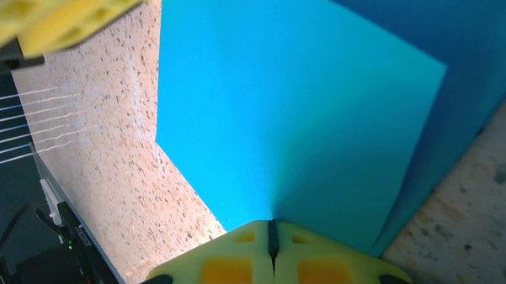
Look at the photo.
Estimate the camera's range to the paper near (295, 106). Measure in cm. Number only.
7.5

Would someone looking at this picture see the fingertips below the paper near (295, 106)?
yes

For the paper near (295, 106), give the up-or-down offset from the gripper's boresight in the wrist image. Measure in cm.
up: 4.1

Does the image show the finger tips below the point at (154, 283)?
no

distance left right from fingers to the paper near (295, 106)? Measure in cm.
right: 0.4

